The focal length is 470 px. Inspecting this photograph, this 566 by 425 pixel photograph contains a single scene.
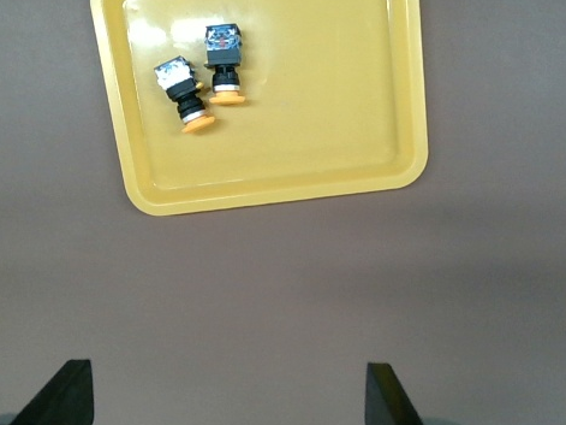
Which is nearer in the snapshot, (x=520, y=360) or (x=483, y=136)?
(x=483, y=136)

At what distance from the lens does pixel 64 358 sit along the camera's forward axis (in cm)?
59.3

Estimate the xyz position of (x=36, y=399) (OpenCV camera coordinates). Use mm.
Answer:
(-66, 50, 122)

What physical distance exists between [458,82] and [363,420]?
1.406 feet

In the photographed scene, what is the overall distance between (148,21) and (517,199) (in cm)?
45.9

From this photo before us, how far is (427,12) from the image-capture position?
0.49 meters

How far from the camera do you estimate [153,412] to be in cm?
60.9

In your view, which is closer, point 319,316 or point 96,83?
point 96,83

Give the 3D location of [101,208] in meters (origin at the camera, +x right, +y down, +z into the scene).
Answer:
(-0.217, -0.004, 0.548)

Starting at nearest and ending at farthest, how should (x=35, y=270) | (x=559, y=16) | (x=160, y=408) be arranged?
(x=559, y=16) → (x=35, y=270) → (x=160, y=408)

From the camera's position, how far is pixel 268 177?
0.54 metres

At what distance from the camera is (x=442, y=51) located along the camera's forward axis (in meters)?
0.50

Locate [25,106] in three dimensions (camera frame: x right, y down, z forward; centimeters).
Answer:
(-29.8, -12.2, 52.1)

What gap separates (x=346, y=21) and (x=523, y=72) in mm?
199

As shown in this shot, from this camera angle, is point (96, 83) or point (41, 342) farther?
point (41, 342)

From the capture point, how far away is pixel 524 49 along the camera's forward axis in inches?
19.67

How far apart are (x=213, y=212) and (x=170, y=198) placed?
53 mm

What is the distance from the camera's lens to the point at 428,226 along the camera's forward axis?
0.55 meters

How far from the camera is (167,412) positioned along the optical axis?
1.996 feet

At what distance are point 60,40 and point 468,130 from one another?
1.526ft

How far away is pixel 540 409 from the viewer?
1.952ft

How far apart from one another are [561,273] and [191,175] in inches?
17.65

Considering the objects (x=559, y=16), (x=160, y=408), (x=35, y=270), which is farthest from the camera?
(x=160, y=408)
